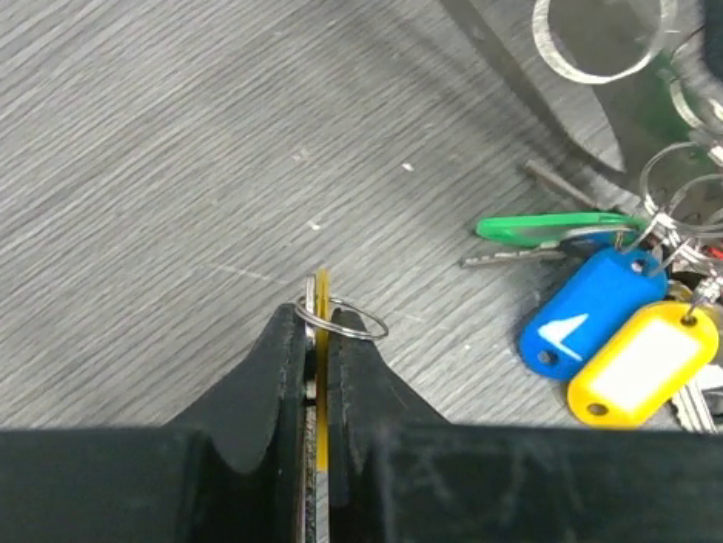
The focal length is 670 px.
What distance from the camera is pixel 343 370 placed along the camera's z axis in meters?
0.103

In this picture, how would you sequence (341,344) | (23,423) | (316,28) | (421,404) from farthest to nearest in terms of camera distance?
1. (316,28)
2. (23,423)
3. (341,344)
4. (421,404)

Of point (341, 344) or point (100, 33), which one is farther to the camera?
point (100, 33)

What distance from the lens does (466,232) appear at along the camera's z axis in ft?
0.681

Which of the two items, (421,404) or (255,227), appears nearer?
(421,404)

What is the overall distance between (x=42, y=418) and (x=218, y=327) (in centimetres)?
5.8

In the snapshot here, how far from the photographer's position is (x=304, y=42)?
21.2 centimetres

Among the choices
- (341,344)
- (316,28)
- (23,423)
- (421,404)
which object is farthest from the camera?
(316,28)

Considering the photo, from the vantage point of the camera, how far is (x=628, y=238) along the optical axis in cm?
19.3

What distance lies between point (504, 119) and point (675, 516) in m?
0.192

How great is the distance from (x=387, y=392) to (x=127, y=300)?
129 millimetres

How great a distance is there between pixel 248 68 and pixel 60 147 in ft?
0.211

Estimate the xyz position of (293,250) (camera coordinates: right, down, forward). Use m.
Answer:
(-0.021, -0.006, 0.203)

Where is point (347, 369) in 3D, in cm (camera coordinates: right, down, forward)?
(-0.2, 1.5, 10.2)

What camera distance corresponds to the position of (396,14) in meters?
0.215

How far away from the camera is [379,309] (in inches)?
7.99

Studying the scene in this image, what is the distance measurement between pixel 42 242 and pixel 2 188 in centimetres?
2.2

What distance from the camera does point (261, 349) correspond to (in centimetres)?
11.4

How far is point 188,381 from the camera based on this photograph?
197 mm

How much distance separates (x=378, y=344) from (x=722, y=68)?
0.385 feet

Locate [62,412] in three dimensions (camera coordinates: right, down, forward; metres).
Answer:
(-0.088, 0.042, 0.193)

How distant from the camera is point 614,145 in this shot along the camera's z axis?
0.214m
